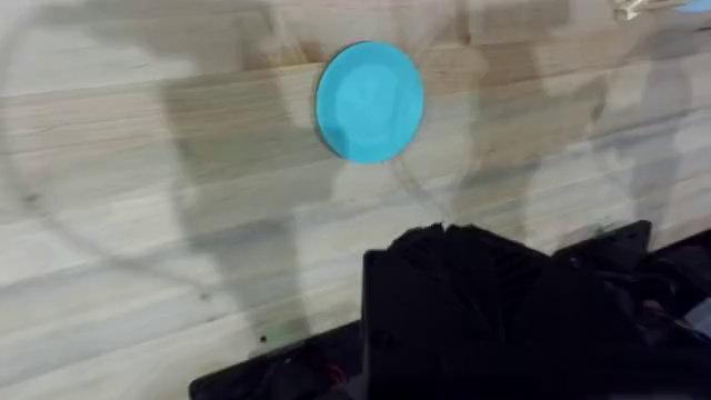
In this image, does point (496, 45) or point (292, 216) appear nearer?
point (292, 216)

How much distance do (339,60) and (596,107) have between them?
365 millimetres

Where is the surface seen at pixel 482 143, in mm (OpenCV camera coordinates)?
(152, -70, 471)

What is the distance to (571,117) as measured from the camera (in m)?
0.516

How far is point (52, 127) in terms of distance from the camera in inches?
12.04

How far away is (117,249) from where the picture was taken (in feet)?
1.141

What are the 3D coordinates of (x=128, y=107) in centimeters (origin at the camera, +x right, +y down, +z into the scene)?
(-17.8, -7.7, 32.2)

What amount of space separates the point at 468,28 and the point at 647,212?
0.457m

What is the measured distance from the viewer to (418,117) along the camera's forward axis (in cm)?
42.0

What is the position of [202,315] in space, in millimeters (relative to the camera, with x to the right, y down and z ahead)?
(-146, 108, 396)

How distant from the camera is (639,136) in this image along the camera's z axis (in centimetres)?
57.9

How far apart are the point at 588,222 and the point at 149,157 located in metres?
0.578

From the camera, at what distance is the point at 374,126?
1.334ft

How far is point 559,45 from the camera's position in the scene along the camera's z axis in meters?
0.474

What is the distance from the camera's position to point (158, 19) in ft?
1.030

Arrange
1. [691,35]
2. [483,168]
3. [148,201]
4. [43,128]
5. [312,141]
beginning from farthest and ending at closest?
1. [691,35]
2. [483,168]
3. [312,141]
4. [148,201]
5. [43,128]

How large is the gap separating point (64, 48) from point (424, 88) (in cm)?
31.2

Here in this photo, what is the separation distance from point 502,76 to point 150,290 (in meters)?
0.426

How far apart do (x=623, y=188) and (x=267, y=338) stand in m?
0.548

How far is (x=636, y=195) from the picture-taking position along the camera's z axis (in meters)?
0.617

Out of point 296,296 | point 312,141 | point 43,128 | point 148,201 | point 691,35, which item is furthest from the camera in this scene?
point 691,35

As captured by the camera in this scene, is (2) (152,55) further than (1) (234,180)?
No

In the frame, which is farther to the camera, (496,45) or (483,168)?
(483,168)
